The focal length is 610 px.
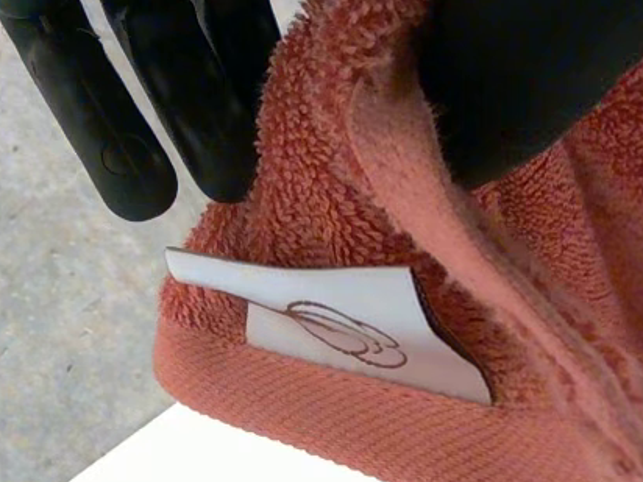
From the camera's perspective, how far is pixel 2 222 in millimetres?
580

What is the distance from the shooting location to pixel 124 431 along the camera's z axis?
64.8cm

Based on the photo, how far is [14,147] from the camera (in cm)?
57.8

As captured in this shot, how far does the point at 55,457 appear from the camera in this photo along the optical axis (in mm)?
619

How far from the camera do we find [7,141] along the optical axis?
57.5 cm

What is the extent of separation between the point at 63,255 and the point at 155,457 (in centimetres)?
22.6

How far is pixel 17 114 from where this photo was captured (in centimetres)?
57.7

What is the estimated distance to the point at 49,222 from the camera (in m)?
0.598

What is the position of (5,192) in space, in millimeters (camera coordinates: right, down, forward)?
(-306, -47, 579)

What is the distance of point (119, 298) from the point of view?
2.080 ft

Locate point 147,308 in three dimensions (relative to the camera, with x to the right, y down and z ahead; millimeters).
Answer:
(-184, 71, 646)

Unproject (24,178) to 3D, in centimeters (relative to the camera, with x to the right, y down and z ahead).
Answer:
(-29.0, -6.1, 58.4)

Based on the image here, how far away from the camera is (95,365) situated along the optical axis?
0.630 meters
